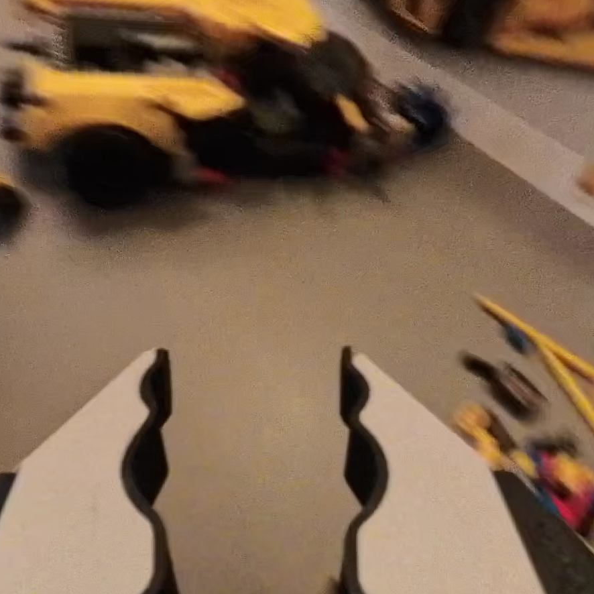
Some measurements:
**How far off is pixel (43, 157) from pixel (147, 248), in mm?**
88

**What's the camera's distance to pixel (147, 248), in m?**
0.28

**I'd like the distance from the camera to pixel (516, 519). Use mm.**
80

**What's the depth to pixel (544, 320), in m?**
0.30

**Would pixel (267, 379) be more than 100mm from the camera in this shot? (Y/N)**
Y

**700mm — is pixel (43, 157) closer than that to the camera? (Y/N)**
Y

